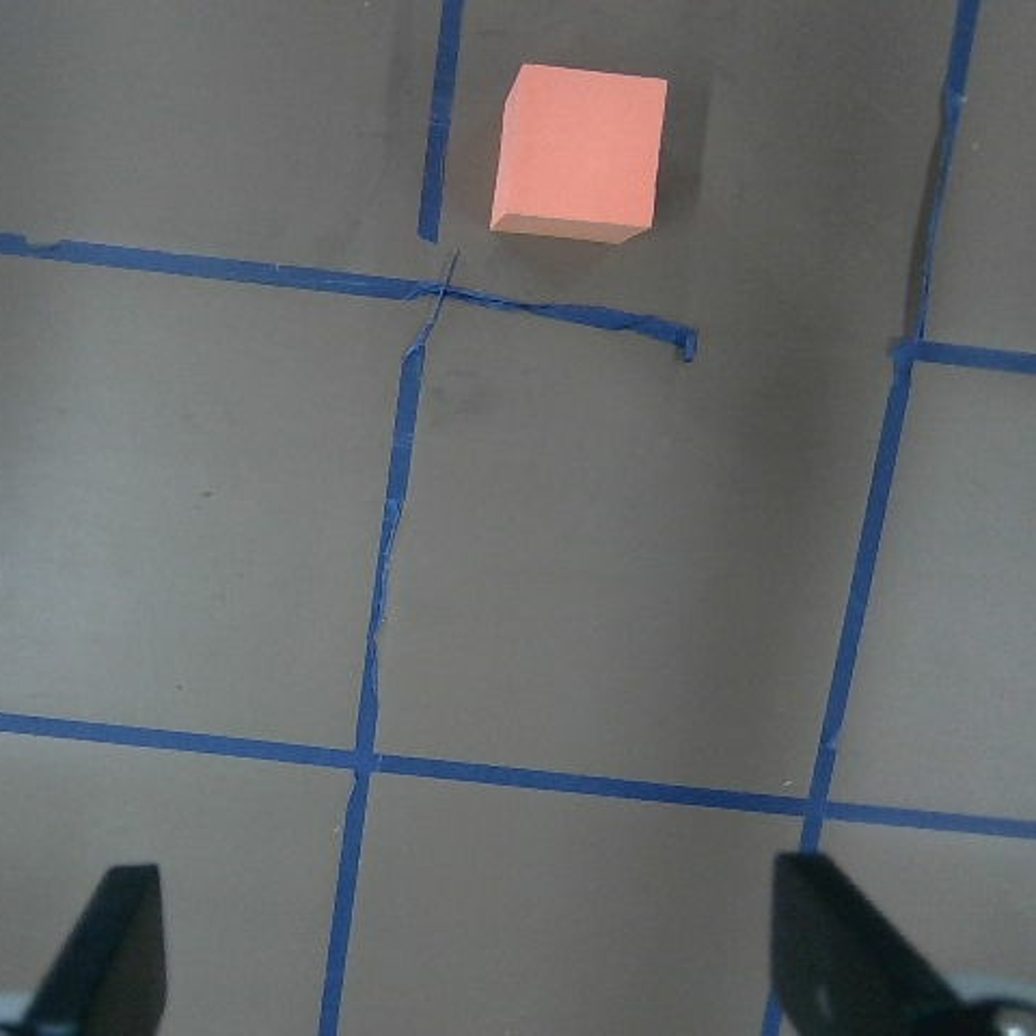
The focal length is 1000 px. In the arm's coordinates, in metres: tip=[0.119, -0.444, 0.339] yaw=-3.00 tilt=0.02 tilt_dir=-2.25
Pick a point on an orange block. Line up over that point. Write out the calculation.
Orange block: at (577, 150)
Spot straight below the gripper: (407, 574)
Error right in the picture ≈ 0.073 m
Error up in the picture ≈ 0.185 m
Picture right, in the arm's axes = (cos(yaw), sin(yaw)) = (cos(-3.00), sin(-3.00)) = (-0.990, -0.141)
Picture up, in the arm's axes = (-sin(yaw), cos(yaw)) = (0.141, -0.990)
Move = error right * picture right + error up * picture up = 0.073 * (-0.990, -0.141) + 0.185 * (0.141, -0.990) = (-0.046, -0.193) m
Target = tip + move = (0.119, -0.444) + (-0.046, -0.193) = (0.073, -0.637) m
Distance to move = sqrt((-0.046)^2 + (-0.193)^2) = 0.198 m
Already lined up (within 0.02 m)? 0.198 >= 0.02, so no
